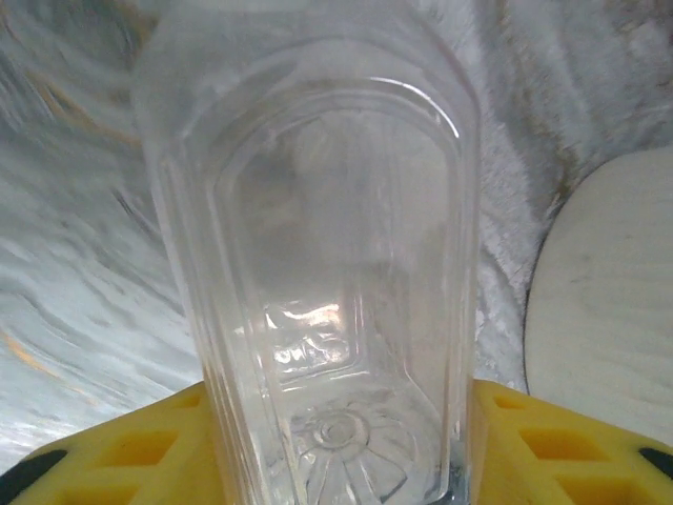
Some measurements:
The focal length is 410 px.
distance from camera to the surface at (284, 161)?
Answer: 158 mm.
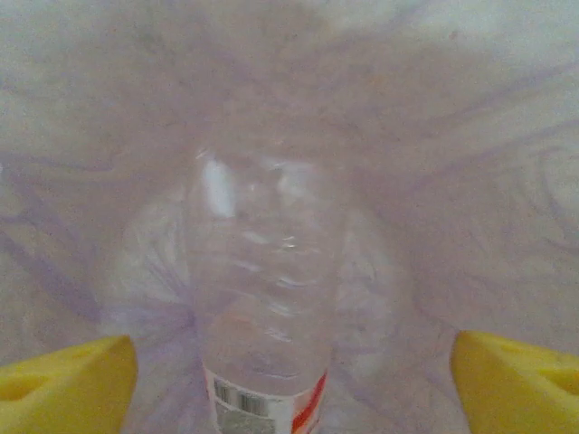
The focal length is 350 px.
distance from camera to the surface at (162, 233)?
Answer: 250 mm.
